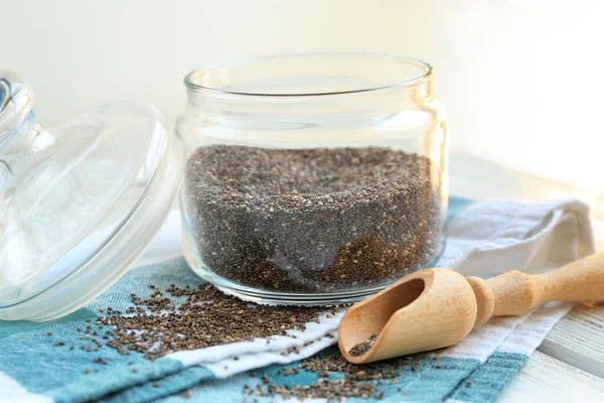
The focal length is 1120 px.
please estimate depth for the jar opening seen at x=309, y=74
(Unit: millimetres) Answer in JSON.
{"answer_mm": 489}

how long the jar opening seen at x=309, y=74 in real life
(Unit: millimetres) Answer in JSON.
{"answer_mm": 106}

